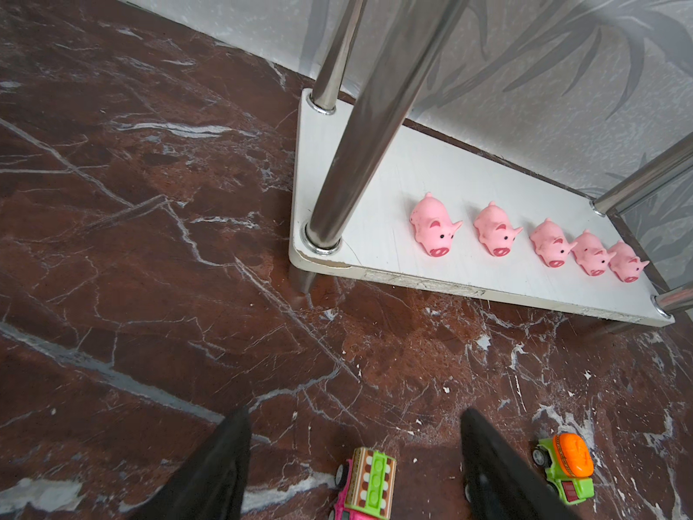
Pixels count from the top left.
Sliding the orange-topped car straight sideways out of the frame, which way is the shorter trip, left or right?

Right

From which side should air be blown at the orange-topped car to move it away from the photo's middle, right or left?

Left

